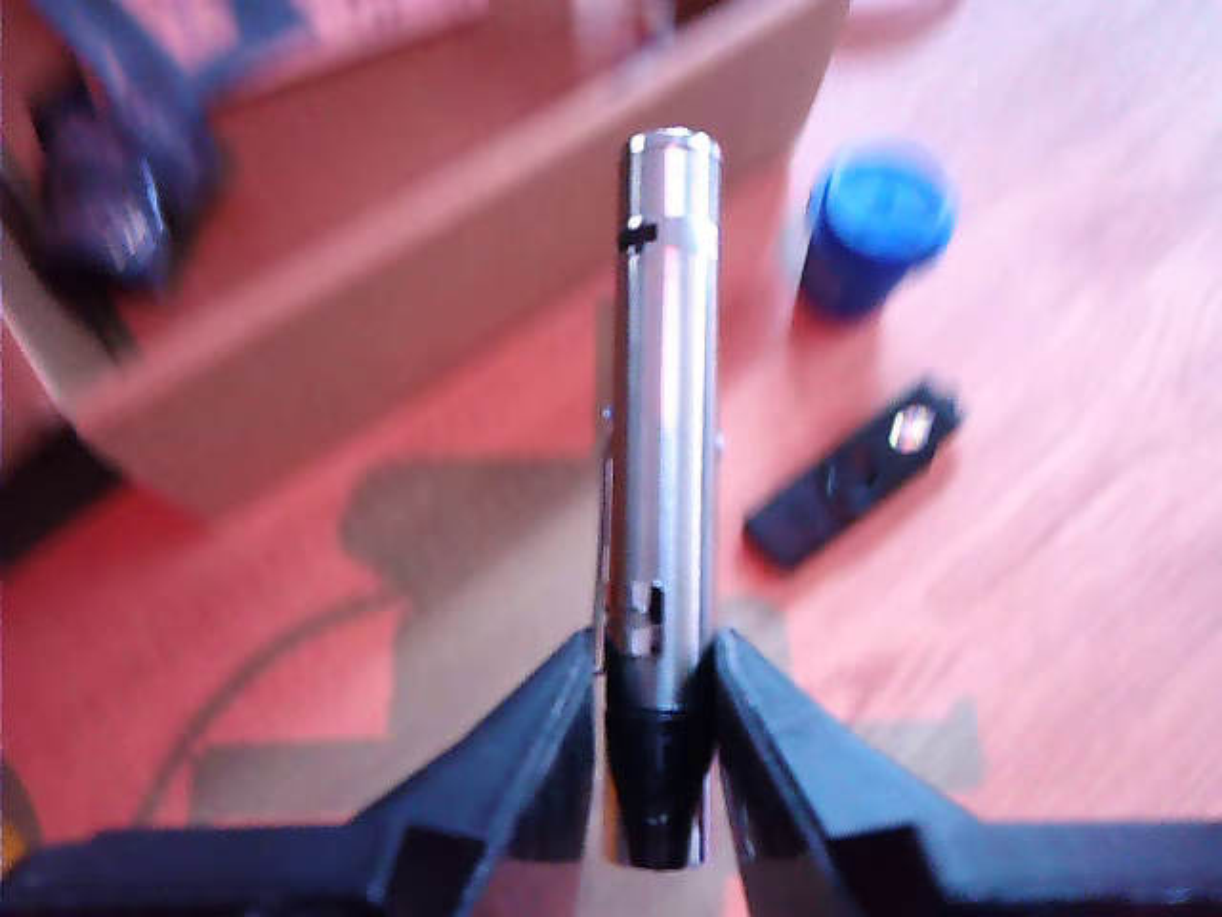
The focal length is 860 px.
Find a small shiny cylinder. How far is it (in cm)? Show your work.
Pixel: (663, 381)
Edges: (655, 868), (669, 129)
Size in the image = √((669 - 655)² + (868 - 129)²) = 739 px
Real size ≈ 10.7 cm
Distance = focal length × real size / size in the image = 860 × 10.7 / 739 = 12.5 cm
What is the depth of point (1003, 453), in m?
0.243
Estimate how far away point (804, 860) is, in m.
0.083
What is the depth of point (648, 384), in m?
0.129
